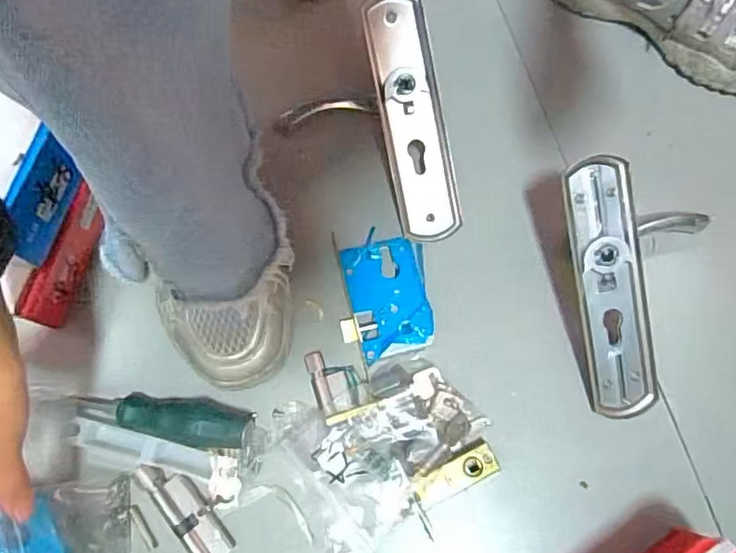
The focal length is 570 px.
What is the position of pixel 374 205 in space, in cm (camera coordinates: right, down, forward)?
(0.6, -6.0, 47.9)

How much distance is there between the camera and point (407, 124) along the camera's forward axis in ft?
1.52

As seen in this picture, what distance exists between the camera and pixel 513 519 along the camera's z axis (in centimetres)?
41.0

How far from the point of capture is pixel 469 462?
1.348 feet

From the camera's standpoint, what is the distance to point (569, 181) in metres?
0.40

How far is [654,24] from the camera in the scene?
1.584 ft

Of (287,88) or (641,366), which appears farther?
(287,88)

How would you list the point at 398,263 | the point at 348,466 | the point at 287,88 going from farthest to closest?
the point at 287,88 > the point at 398,263 > the point at 348,466

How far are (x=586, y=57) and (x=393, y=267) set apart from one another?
276 mm

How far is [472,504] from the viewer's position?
0.42 m

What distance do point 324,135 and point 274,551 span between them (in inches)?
13.31

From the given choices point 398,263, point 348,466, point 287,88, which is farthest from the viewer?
point 287,88

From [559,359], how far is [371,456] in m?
0.17

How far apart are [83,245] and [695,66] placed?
530 millimetres

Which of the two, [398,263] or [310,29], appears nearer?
[398,263]

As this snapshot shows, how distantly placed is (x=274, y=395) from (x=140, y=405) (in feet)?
0.32

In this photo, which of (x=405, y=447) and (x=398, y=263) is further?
(x=398, y=263)

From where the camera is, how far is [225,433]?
404 mm

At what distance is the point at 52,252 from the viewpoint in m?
0.42

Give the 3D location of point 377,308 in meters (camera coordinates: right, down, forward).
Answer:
(0.008, 0.025, 0.444)

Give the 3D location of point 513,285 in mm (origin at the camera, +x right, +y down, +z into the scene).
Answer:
(119, 7, 460)

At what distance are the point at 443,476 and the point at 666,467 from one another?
16.9cm

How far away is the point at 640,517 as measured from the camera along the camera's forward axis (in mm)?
406
